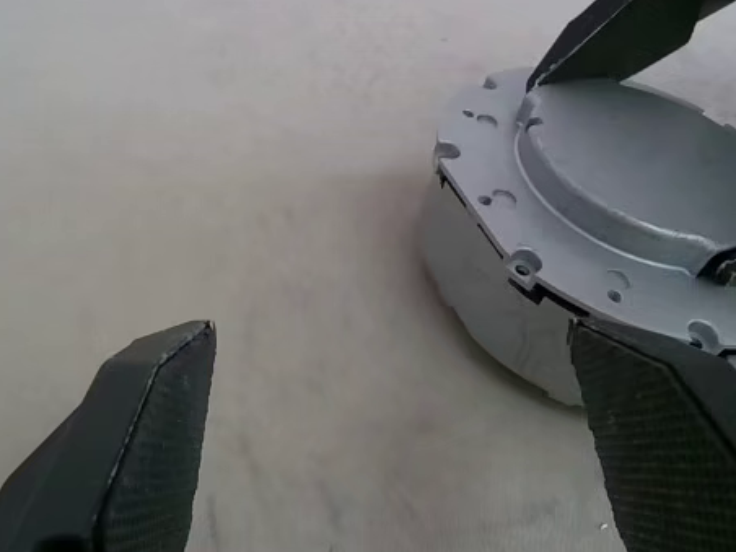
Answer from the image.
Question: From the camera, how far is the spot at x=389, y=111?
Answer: 8.8 in

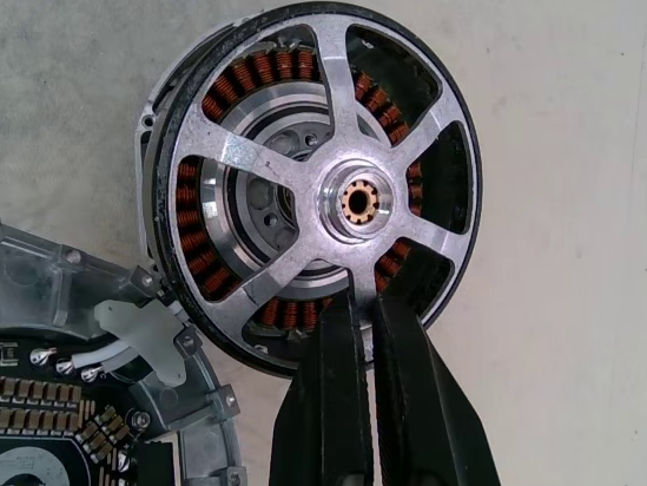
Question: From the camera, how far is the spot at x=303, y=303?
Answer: 4.1 in

